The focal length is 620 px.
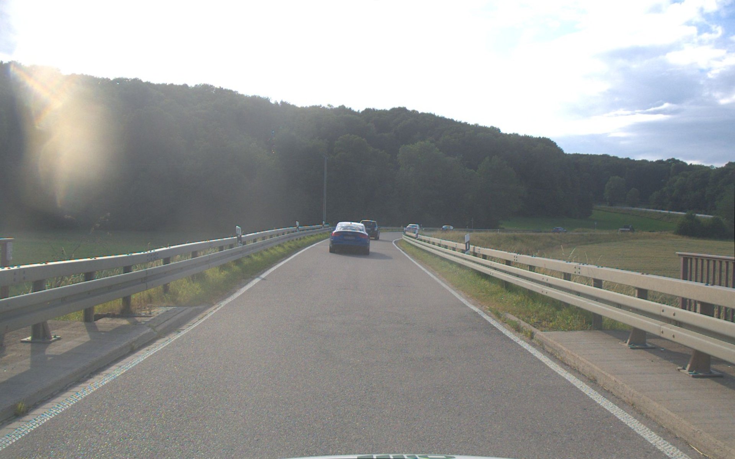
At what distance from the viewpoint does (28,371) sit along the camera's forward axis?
5.44 m

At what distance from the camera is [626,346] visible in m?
6.79

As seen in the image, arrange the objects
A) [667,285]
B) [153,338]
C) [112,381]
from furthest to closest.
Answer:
1. [153,338]
2. [667,285]
3. [112,381]

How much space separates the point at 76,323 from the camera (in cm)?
764

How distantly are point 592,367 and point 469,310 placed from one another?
4.32 meters

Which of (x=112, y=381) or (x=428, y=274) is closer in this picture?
(x=112, y=381)

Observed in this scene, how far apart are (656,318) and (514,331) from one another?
2.67 meters

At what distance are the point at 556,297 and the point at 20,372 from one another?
7.67 m

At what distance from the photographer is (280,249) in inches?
962

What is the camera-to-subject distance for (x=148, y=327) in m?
7.74

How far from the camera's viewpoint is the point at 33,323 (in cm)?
673

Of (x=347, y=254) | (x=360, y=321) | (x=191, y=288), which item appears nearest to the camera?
(x=360, y=321)

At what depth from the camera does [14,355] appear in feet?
19.5

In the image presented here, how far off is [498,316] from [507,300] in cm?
130

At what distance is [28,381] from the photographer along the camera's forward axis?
5.08 meters

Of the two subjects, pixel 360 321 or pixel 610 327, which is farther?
pixel 360 321

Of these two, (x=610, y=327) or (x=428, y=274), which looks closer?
(x=610, y=327)

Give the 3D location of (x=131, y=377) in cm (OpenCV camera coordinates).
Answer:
(-223, 133, 569)

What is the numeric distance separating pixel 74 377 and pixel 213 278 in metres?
7.52

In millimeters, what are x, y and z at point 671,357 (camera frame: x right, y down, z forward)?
(3025, 1270, 6277)

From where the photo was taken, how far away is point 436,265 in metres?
20.8

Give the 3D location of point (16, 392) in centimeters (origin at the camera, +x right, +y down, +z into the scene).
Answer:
(-280, 125, 485)

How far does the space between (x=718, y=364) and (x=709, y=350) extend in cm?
17
